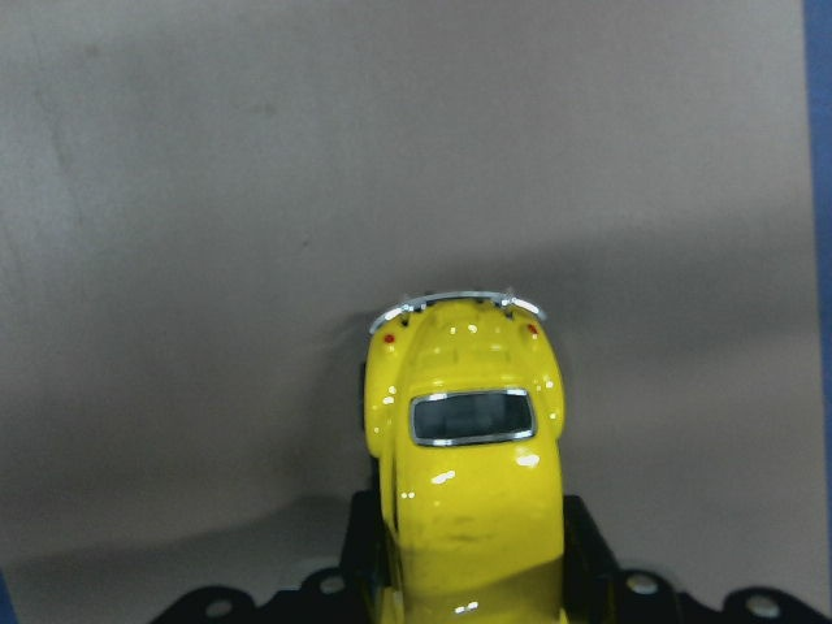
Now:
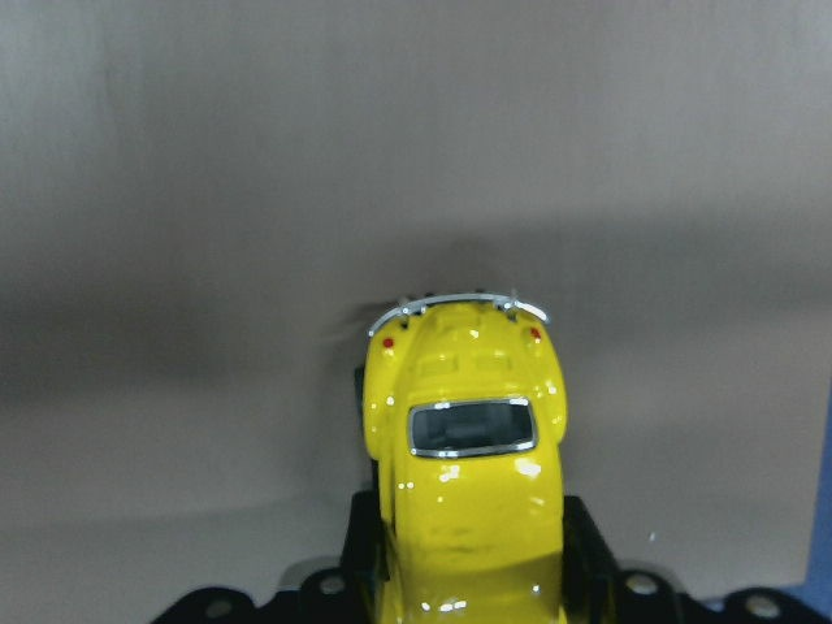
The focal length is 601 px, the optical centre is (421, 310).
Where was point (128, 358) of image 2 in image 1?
[189, 556]
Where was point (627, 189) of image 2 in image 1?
[598, 365]
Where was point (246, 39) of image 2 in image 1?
[269, 290]
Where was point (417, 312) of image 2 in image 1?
moved
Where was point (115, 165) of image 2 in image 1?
[168, 401]
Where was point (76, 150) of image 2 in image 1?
[135, 393]
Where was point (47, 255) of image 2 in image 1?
[116, 480]
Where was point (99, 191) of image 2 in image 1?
[156, 423]
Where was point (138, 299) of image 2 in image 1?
[195, 507]
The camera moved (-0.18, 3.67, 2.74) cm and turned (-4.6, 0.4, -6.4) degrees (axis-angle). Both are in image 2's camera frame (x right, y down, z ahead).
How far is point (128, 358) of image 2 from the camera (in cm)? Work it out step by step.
In image 1: (189, 556)
Lens distortion: small
With the camera's turn undone = (189, 556) rotated by (4.6, -0.4, 6.4) degrees = (168, 475)
Disparity in y = 475 - 358 = 117 px
Pixels from centre = 475 - 310 = 165 px
Depth = (focal length * move down - pixels from centre * move ahead) / disparity = (601 * 3.67 - 165 * 2.74) / 117 = (2205.67 - 452.1) / 117 = 1753.57 / 117 = 15.0 cm
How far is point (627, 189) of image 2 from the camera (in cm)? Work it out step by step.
In image 1: (598, 365)
Lens distortion: small
With the camera's turn undone = (598, 365) rotated by (4.6, -0.4, 6.4) degrees = (588, 336)
Disparity in y = 336 - 189 = 147 px
Pixels from centre = 336 - 310 = 26 px
Depth = (focal length * move down - pixels from centre * move ahead) / disparity = (601 * 3.67 - 26 * 2.74) / 147 = (2205.67 - 71.24) / 147 = 2134.43 / 147 = 14.5 cm
